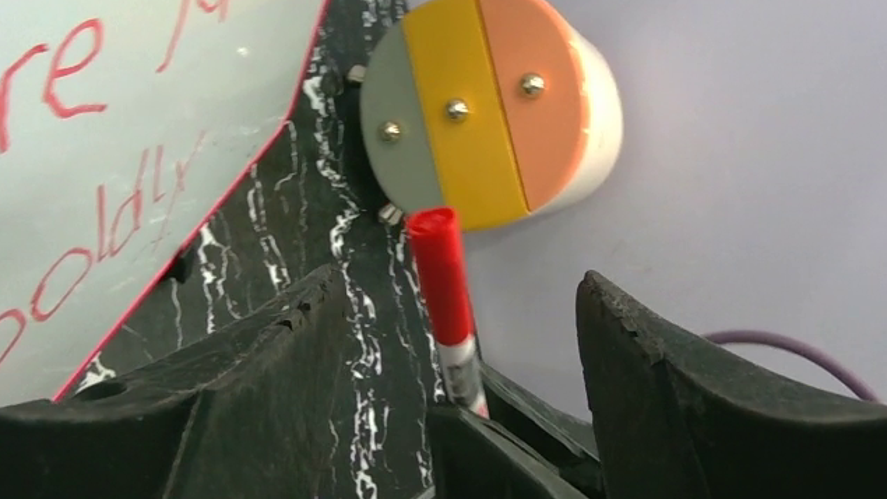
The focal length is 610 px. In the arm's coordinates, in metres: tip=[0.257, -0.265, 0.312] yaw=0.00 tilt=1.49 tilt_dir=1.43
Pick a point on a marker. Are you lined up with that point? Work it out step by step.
Marker: pixel (436, 239)
Spot straight below the gripper: (456, 283)
Error right in the image ≈ -0.018 m
Error up in the image ≈ 0.003 m
Image right, in the arm's axes = (cos(yaw), sin(yaw)) = (cos(0.00), sin(0.00)) = (1.000, 0.000)
Image up, in the arm's axes = (-sin(yaw), cos(yaw)) = (0.000, 1.000)
Move = error right × image right + error up × image up = -0.018 × (1.000, 0.000) + 0.003 × (0.000, 1.000) = (-0.018, 0.003) m
New position = tip + move = (0.257, -0.265) + (-0.018, 0.003) = (0.239, -0.262) m
Distance to move = √((-0.018)² + 0.003²) = 0.018 m
Lined up (within 0.02 m)? 0.018 < 0.02, so yes
